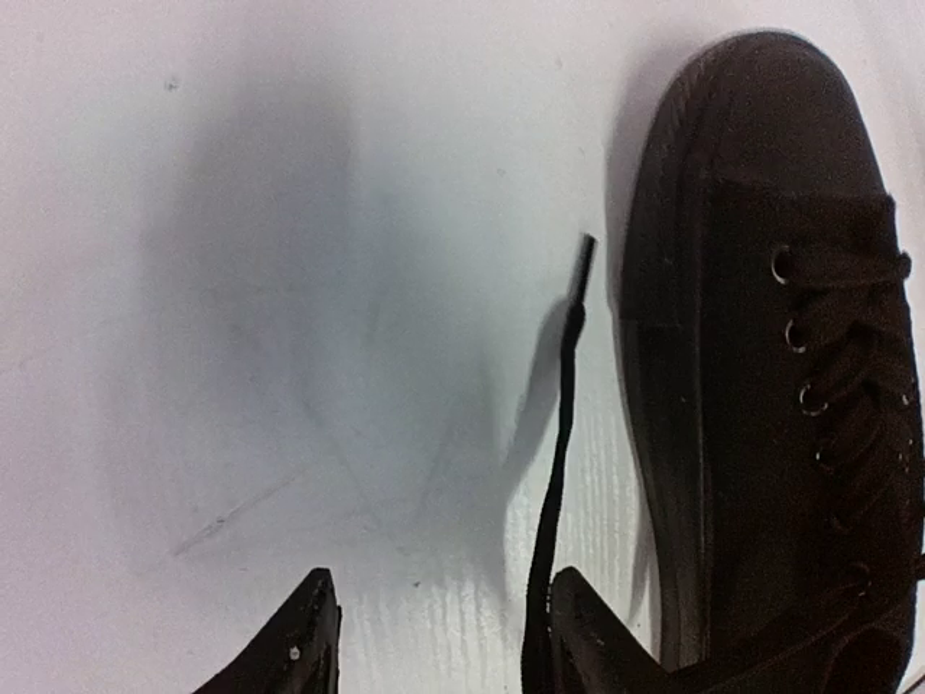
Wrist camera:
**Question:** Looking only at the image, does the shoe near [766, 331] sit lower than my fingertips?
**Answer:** No.

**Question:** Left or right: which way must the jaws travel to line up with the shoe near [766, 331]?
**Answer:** Right.

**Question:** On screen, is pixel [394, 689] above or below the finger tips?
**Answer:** Below.

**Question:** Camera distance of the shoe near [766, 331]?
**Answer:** 0.096m.

